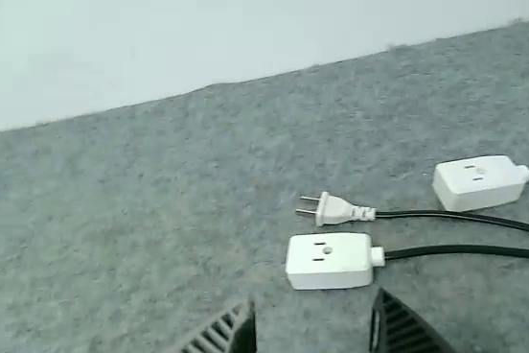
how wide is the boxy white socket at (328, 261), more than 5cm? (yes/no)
no

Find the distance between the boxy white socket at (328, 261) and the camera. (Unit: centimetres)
25.5

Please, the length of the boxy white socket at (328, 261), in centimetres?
5.9

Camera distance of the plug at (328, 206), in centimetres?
29.8

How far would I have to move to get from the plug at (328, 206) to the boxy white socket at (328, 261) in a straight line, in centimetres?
5.5

